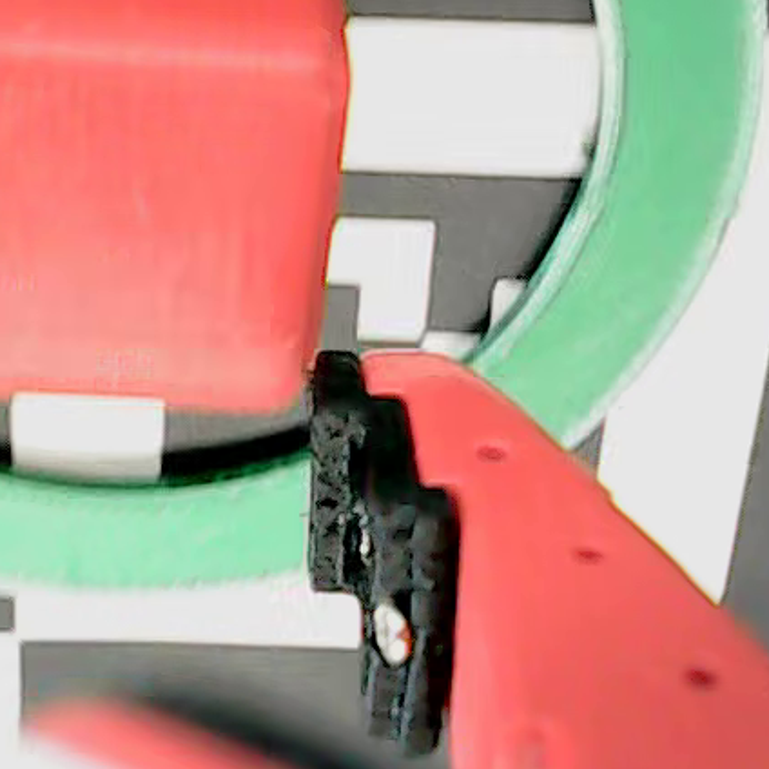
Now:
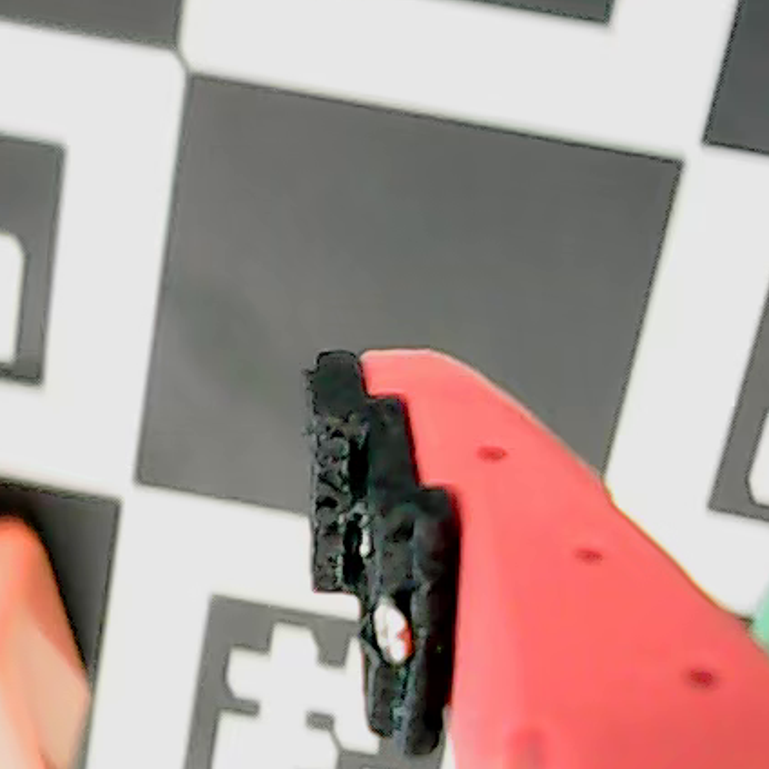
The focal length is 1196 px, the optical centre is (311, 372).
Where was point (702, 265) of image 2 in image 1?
out of view
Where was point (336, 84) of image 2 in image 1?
out of view
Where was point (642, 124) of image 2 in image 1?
out of view
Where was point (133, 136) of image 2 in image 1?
out of view
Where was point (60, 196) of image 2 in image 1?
out of view
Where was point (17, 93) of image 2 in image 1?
out of view
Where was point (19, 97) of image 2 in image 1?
out of view
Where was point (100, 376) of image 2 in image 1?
out of view
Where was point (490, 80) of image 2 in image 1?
out of view
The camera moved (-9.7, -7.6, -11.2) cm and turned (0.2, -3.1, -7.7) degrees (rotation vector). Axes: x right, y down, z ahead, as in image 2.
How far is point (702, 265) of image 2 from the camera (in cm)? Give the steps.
In image 1: out of view, so can't triangulate
Depth by eye ≈ 19.6 cm
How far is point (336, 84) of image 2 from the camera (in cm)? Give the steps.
In image 1: out of view, so can't triangulate
Depth by eye ≈ 18.9 cm
